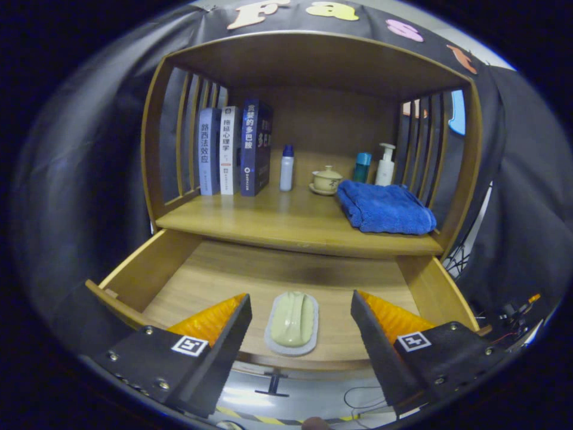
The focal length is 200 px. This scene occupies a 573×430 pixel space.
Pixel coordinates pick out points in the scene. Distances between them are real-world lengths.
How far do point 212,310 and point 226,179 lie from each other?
39.6 centimetres

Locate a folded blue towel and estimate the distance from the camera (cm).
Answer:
(387, 208), 30.8 cm

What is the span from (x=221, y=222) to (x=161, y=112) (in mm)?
262

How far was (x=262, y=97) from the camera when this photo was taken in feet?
1.623

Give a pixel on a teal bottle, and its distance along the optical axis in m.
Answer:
[361, 167], 0.474 m

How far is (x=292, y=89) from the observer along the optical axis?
0.477 m

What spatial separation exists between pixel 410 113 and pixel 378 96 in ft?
0.396

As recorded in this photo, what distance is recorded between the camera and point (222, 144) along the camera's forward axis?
414 millimetres

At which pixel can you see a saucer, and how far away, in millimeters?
(323, 192), 488 millimeters

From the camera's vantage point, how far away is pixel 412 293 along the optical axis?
0.981 ft

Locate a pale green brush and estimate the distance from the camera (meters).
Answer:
[292, 322], 0.228 meters

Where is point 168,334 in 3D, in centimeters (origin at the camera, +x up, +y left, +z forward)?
(-6.7, 6.2, 6.6)

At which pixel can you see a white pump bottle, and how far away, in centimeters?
(385, 165), 46.5 centimeters

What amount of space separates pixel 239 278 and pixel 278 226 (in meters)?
0.144

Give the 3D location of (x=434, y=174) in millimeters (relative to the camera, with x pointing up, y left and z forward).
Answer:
(102, -303, 312)

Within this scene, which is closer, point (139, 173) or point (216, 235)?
point (216, 235)

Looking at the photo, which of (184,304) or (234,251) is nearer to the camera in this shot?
(184,304)

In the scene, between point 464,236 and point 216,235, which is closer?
point 216,235

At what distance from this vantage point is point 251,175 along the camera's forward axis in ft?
1.447

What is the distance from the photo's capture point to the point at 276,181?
59.7 centimetres

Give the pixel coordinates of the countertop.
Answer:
[273, 224]

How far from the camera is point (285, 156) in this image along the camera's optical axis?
0.487 metres

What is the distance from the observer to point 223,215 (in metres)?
0.354
